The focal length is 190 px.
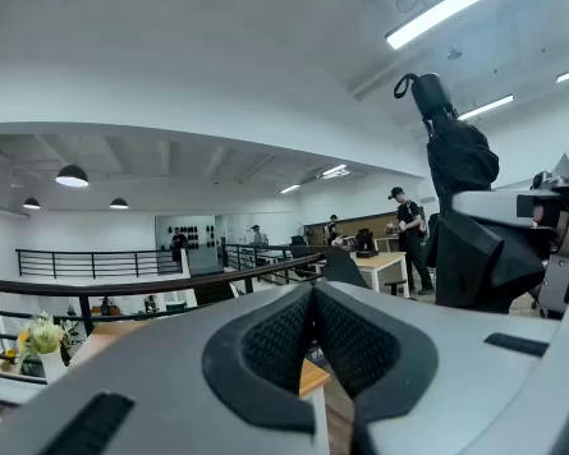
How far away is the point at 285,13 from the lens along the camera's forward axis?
4.582ft

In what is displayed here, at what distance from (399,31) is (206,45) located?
2030 mm

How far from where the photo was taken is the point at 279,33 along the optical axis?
5.546 feet

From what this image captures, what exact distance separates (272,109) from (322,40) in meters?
1.283

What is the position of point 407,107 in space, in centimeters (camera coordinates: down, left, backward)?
(-255.1, -267.8, -317.5)

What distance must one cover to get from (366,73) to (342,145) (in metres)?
1.423

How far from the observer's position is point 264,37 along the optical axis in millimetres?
1741

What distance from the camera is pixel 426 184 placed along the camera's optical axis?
434.3 centimetres

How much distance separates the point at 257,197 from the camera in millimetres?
7921

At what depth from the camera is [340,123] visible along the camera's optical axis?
8.329 ft

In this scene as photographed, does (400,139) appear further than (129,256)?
No

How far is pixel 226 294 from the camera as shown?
6442 millimetres

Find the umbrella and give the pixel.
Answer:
[458, 155]

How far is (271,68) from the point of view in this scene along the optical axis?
1.967 meters

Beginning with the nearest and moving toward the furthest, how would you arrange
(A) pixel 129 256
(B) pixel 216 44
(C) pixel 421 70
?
(B) pixel 216 44, (C) pixel 421 70, (A) pixel 129 256

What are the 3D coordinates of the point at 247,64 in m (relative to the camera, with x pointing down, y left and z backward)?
(-1.910, 0.498, -1.791)

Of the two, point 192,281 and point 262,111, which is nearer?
point 192,281

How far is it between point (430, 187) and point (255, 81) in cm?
499.8
